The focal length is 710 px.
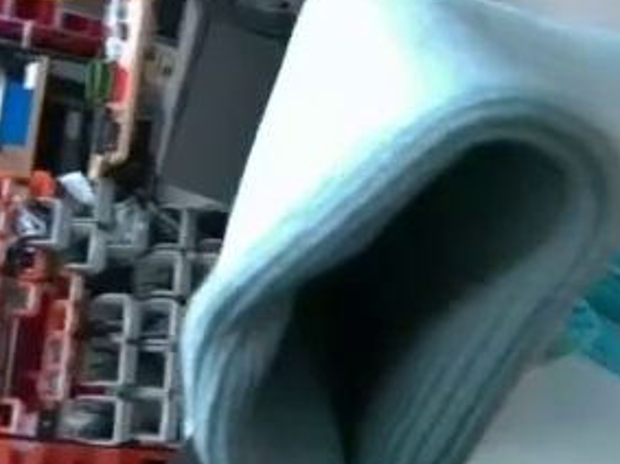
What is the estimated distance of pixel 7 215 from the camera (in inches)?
86.46

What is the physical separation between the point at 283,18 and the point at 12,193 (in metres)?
1.020

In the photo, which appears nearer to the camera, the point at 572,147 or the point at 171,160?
the point at 572,147

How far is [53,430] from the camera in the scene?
2253 mm

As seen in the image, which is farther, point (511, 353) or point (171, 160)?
point (171, 160)

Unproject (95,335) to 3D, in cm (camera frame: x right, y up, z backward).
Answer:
(-72.0, -34.7, -228.8)

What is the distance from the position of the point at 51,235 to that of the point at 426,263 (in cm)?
232.1

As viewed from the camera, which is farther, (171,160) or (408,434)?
(171,160)

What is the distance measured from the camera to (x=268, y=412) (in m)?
0.063

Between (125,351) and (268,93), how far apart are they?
938mm

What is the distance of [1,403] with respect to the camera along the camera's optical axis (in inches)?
85.62

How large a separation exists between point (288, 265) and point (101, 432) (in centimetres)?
236.7

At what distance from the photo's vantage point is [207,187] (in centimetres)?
219.9

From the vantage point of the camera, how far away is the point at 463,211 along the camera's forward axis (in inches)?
2.68

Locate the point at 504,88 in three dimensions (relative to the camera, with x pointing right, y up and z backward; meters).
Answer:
(0.015, 0.011, -0.059)

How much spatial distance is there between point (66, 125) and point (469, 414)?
16.591 feet

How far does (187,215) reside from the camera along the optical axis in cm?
245.8

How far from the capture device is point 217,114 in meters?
2.099

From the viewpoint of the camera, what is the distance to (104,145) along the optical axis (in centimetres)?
249.4

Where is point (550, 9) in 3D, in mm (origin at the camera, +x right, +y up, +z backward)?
(537, 501, -1762)

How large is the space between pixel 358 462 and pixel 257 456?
0.013 meters
